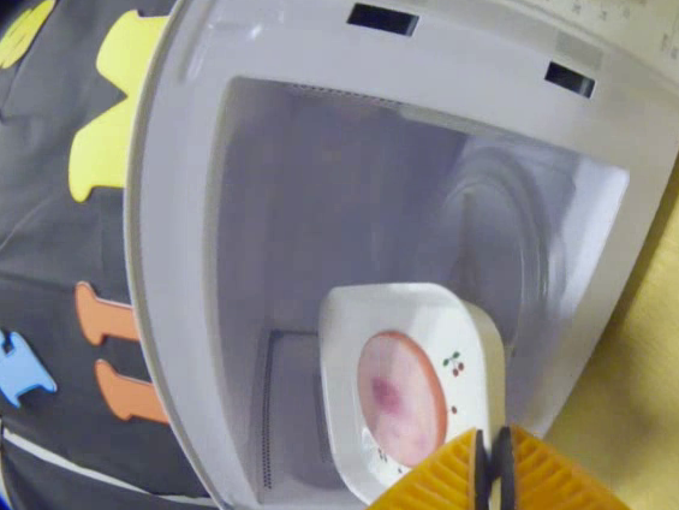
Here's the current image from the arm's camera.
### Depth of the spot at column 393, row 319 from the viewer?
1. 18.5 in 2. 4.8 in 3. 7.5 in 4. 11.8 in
3.

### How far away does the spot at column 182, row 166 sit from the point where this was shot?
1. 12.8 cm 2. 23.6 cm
1.

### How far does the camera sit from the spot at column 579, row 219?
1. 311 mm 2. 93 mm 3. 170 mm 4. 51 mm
3.

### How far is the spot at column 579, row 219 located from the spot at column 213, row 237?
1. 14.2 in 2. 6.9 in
2.

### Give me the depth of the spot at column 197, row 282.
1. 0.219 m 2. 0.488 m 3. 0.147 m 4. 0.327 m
3.

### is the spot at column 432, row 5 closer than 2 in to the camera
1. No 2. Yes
1.

